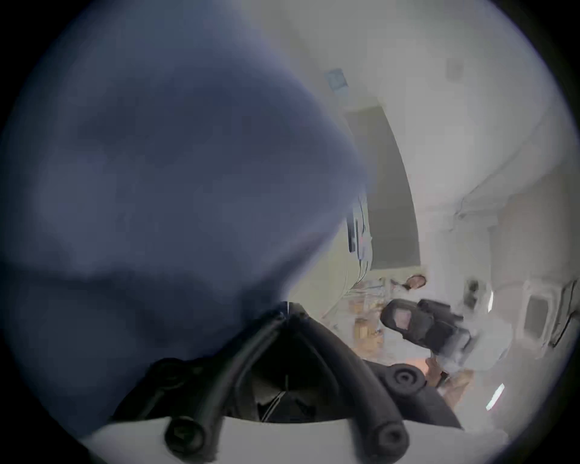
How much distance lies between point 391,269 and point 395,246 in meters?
0.123

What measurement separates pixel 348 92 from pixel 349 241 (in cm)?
110.4

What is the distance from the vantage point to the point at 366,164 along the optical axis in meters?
0.908

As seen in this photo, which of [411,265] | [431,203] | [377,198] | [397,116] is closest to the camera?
[411,265]

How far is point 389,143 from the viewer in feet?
2.820

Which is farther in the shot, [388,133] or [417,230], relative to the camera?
[388,133]

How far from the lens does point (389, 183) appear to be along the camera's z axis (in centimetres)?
84.1

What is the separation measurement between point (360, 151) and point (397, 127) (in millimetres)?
751

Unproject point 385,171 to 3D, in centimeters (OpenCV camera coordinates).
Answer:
(55.4, -35.5, 85.7)

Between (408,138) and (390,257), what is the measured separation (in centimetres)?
135.8

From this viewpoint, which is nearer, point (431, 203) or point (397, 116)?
point (397, 116)

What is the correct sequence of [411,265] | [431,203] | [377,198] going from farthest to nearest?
[431,203] → [377,198] → [411,265]

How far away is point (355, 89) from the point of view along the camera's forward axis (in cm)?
86.2

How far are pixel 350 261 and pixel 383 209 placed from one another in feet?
1.561

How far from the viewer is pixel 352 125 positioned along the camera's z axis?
3.227 feet

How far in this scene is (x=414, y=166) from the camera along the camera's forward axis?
174.5cm

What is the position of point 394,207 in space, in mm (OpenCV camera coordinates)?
(565, -135, 817)

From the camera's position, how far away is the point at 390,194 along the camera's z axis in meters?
0.832

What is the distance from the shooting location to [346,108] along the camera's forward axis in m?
1.033

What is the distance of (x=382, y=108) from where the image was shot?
904 millimetres

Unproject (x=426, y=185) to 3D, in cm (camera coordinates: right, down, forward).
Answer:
(226.4, -78.6, 220.2)

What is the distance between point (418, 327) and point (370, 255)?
2.459 feet
